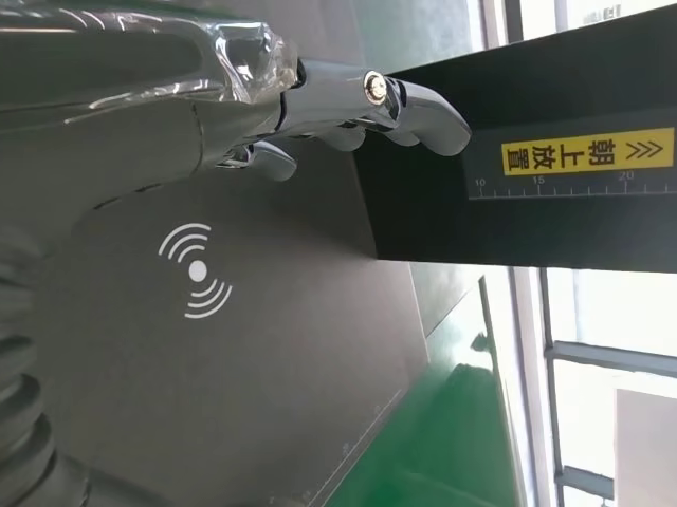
Operator: The spot at pixel (638, 411) is further than the spot at pixel (538, 124) by how much?
(A) 2467 millimetres (B) 12551 millimetres (C) 4242 millimetres (D) 7297 millimetres
Robot: (A) 2467 millimetres
Operator: Check whether the distance from the camera to the spot at pixel (59, 321) is below 400 millimetres.
(A) Yes (B) No
Robot: (A) Yes
Operator: Who's closer to the camera, the spot at pixel (655, 160) or the spot at pixel (556, 417)?
(A) the spot at pixel (556, 417) (B) the spot at pixel (655, 160)
Robot: (B) the spot at pixel (655, 160)
Operator: Quick check: how far is the spot at pixel (638, 411) from the spot at pixel (538, 124)?
(A) 1429 millimetres (B) 2135 millimetres (C) 3189 millimetres
Robot: (C) 3189 millimetres
